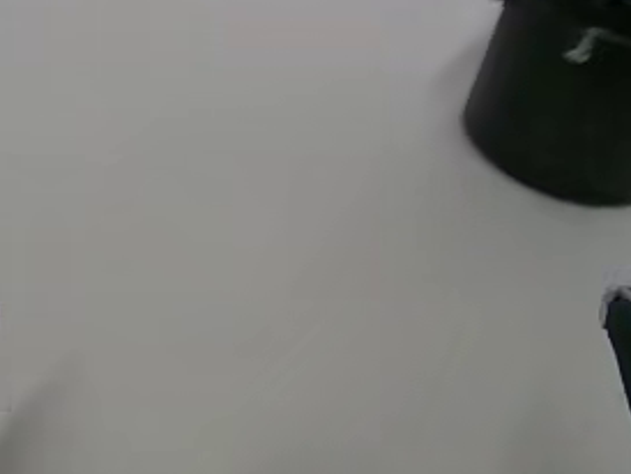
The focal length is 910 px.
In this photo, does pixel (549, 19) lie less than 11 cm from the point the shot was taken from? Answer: nope
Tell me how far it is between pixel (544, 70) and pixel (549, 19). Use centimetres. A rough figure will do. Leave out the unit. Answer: 1
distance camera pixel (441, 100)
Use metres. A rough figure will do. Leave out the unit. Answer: 0.23
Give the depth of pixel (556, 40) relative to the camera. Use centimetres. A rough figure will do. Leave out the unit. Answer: 19
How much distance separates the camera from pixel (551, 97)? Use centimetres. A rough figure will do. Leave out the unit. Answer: 19
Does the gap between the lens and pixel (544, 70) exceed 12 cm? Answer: yep
